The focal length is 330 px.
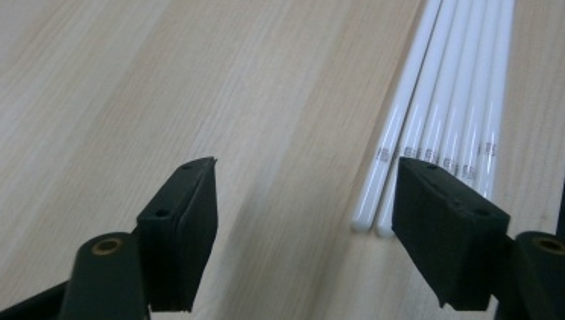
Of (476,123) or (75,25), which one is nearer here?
(476,123)

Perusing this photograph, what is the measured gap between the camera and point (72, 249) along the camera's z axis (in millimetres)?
127

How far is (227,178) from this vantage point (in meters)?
0.136

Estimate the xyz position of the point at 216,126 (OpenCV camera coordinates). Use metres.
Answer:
(-0.029, -0.014, 0.143)

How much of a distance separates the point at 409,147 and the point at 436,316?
0.065 m

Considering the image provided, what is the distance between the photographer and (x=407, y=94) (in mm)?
144

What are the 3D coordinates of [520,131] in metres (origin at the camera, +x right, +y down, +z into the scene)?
(0.103, -0.013, 0.143)

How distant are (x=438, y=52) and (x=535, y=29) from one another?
0.177ft

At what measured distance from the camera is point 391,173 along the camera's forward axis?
0.441 ft

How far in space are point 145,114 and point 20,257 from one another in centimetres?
7.3

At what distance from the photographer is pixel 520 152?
5.51 inches

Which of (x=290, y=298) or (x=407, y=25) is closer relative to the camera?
(x=290, y=298)

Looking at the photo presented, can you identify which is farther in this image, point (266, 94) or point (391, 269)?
point (266, 94)

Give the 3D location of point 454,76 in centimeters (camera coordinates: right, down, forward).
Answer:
(7.5, -3.7, 14.4)

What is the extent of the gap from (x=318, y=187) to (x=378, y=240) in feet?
0.104

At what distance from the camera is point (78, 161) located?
0.451ft

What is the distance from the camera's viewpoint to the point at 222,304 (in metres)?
0.123

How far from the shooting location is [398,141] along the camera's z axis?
0.454 ft

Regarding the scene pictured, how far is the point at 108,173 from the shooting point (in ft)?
0.446

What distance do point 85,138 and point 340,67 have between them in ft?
0.383

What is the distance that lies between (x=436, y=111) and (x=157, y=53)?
12.8cm
